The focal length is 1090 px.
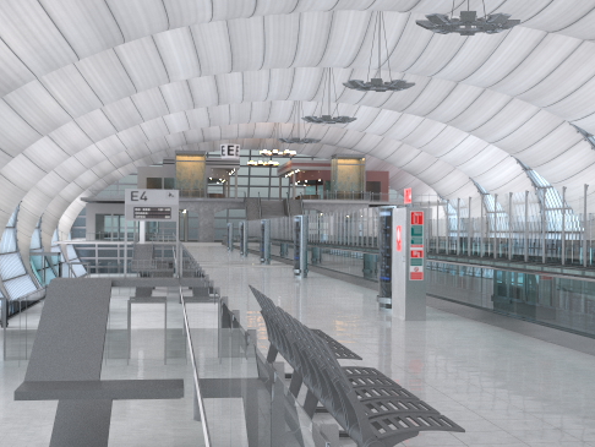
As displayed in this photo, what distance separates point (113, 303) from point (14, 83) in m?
11.0

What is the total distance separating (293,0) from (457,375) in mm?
39365

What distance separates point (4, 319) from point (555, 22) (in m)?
29.2

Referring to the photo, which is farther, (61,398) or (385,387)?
(61,398)

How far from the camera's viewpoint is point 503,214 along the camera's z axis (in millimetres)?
21313

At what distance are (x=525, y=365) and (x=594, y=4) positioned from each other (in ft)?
130

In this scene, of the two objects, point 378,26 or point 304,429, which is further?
point 378,26

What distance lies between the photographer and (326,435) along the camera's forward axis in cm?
200

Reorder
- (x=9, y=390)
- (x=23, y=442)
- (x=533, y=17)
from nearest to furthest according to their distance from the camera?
1. (x=23, y=442)
2. (x=9, y=390)
3. (x=533, y=17)

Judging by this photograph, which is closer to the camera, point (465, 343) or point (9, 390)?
point (465, 343)

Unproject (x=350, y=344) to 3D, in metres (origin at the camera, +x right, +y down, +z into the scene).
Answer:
(0.67, 1.52, 13.63)

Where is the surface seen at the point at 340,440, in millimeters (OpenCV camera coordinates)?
(300, 1482, 7417)

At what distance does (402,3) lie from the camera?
49871 millimetres

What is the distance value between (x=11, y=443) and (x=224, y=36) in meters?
34.4

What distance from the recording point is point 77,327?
91.8ft

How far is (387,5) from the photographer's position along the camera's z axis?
166ft

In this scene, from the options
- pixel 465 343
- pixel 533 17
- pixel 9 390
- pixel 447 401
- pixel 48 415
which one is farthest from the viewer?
pixel 533 17

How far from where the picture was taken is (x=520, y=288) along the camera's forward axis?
15484 millimetres

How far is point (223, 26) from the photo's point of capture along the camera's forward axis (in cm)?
6144

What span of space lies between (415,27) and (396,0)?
1382 centimetres

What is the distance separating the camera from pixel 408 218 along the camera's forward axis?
17.3 meters

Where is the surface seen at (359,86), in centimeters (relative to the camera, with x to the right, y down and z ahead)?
(336, -741, 5859)

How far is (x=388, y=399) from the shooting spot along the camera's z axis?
6.20 m
